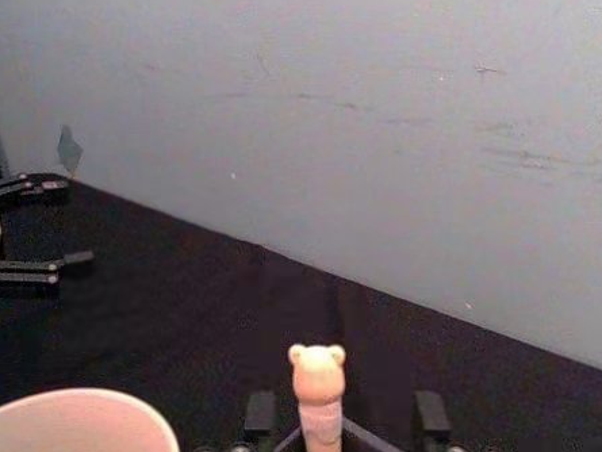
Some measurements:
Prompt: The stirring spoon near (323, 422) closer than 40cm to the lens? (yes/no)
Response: yes

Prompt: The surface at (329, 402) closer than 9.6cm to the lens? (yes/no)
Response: no

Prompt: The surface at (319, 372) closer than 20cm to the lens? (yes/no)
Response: yes

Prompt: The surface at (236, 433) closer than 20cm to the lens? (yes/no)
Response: no

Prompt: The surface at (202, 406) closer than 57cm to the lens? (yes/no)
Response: yes

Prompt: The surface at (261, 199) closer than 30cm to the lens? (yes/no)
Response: no

